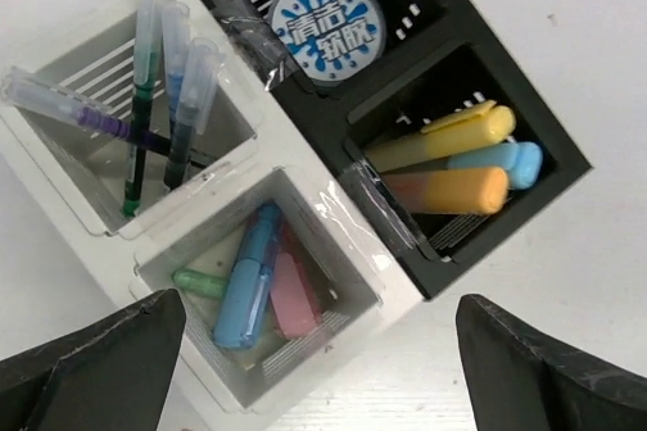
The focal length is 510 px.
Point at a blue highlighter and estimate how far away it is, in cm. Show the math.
Pixel: (238, 329)
Edge pixels: (233, 271), (271, 283)
Span in the image = √((271 - 233)² + (283 - 271)²) = 40 px
Physical span ≈ 2.2 cm
Distance from the camera = focal length · physical span / span in the image = 510 · 2.2 / 40 = 28.1 cm
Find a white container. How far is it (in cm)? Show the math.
Pixel: (69, 168)
Edge pixels: (92, 273), (290, 122)
Span in the image = √((290 - 92)² + (273 - 122)²) = 249 px
Physical span ≈ 10.5 cm
Distance from the camera = focal length · physical span / span in the image = 510 · 10.5 / 249 = 21.5 cm
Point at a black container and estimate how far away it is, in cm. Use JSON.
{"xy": [443, 63], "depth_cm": 24.4}
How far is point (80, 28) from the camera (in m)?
0.21
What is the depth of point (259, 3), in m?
0.26
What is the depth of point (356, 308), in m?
0.24
